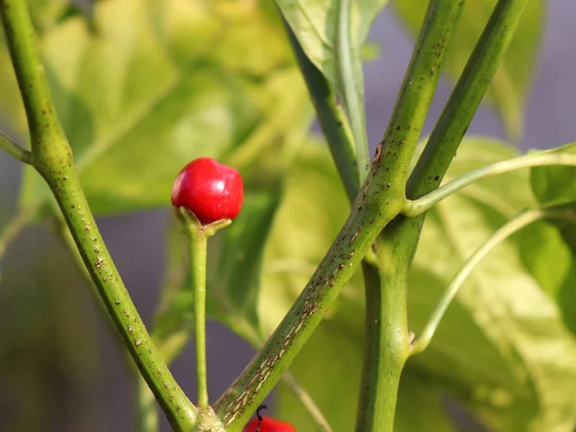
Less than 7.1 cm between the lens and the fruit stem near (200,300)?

no

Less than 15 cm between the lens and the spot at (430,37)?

yes

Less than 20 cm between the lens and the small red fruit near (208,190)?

yes

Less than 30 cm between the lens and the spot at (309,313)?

yes

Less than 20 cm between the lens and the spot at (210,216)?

yes

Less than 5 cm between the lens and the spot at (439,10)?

no

